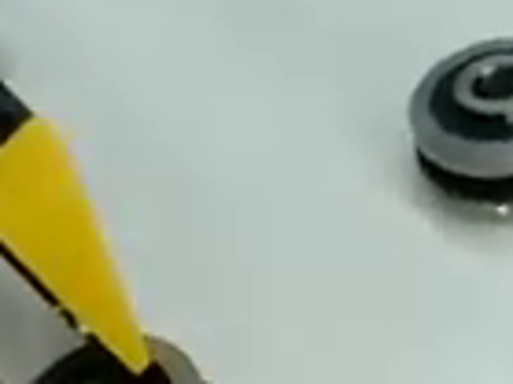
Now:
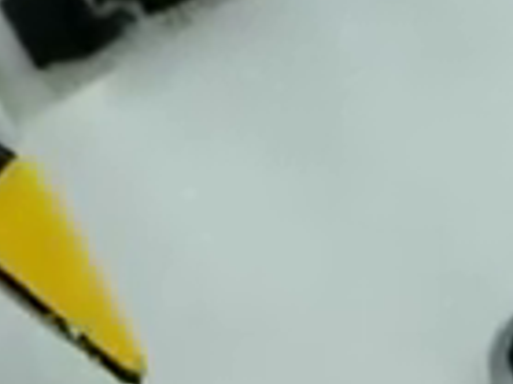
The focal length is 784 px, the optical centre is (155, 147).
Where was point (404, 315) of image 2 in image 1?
[319, 81]
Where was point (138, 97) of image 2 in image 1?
out of view
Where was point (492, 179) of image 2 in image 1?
out of view
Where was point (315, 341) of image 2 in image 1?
[223, 110]
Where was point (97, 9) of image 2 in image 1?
out of view
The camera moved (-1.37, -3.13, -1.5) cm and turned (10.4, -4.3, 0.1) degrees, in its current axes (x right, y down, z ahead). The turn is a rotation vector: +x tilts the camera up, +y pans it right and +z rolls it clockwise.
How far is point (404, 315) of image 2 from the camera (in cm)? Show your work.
Match in image 1: (319, 81)
Lens distortion: too large to triangulate
Depth ≈ 23.0 cm
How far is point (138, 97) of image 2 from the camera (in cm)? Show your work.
Match in image 1: out of view, so can't triangulate
Depth ≈ 52.7 cm
